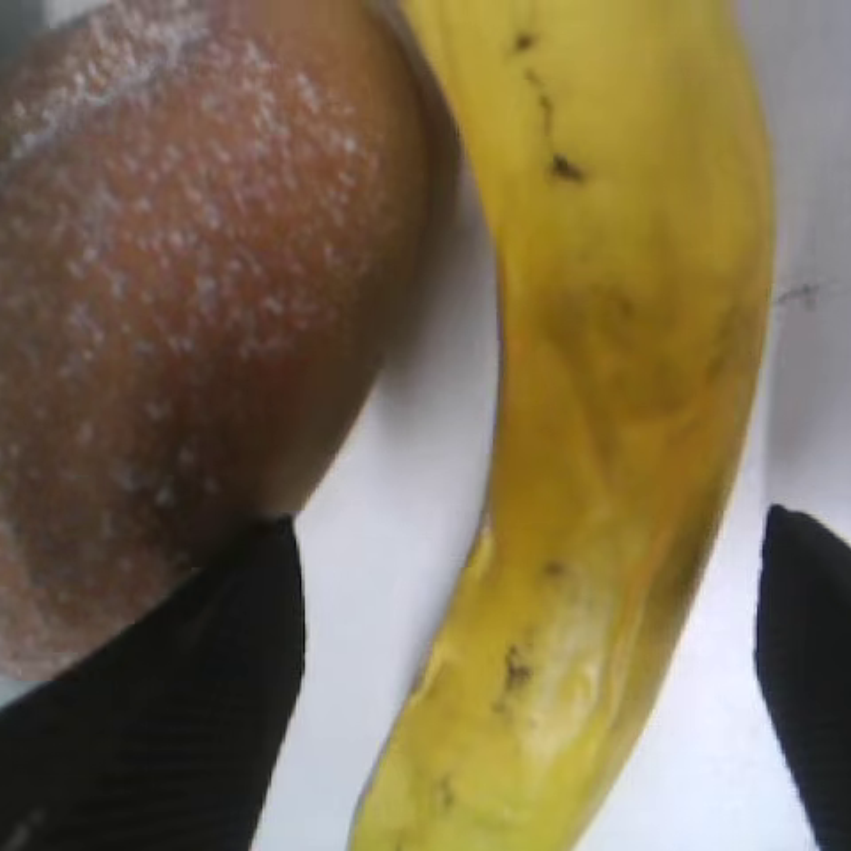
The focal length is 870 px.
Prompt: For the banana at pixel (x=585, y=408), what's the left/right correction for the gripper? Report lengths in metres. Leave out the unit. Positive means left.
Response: -0.007

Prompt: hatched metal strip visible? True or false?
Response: False.

